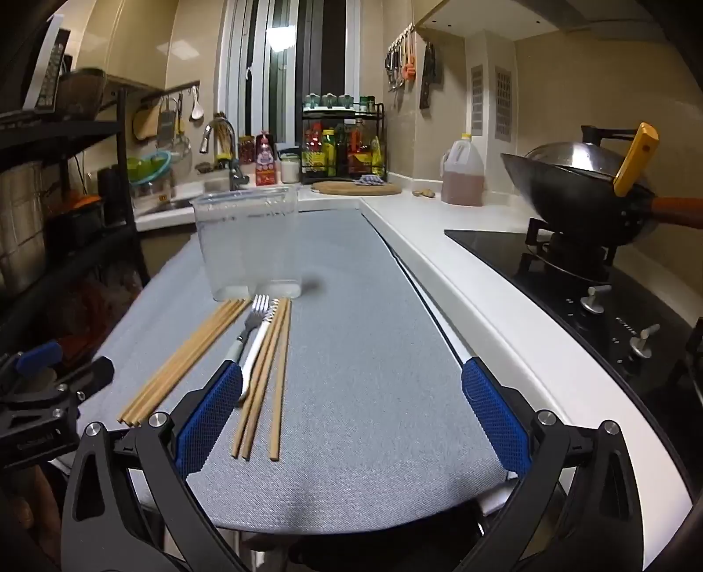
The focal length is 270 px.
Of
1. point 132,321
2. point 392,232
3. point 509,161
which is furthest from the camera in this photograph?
point 392,232

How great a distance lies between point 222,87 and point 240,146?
411 millimetres

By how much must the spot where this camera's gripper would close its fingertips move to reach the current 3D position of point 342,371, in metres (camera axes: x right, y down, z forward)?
(-0.009, 0.043, 0.122)

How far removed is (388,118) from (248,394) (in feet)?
4.156

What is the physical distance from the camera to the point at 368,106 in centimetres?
108.2

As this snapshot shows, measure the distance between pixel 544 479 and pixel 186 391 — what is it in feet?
0.899

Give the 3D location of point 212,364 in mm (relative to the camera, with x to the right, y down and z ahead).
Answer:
(-146, 80, 249)

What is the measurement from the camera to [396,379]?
241 millimetres

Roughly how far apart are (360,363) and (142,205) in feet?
4.433

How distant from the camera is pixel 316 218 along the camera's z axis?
738 millimetres

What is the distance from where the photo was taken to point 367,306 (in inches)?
13.90

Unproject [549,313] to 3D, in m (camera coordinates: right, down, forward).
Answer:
(0.217, 0.027, 0.236)

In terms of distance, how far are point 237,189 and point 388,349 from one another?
1156 mm

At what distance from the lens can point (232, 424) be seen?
0.617ft

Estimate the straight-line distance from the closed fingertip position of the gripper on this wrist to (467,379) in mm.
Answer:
55

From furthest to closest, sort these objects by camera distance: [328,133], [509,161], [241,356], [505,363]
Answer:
[328,133] > [509,161] > [241,356] > [505,363]

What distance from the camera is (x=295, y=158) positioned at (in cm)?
118.9

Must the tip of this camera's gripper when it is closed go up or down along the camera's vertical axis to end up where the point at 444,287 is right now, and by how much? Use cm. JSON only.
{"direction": "up", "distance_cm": 3.8}

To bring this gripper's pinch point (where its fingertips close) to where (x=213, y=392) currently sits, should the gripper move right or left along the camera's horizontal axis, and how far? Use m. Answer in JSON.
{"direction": "left", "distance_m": 0.052}

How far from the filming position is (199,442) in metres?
0.068

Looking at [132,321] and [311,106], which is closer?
[132,321]

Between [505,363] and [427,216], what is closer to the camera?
[505,363]

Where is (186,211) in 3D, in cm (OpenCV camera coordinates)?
(-55.2, -25.5, 75.4)

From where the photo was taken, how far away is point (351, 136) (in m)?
1.109

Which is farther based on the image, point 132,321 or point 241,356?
point 132,321

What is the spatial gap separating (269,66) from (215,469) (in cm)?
165.9

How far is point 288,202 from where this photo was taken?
1.051 ft
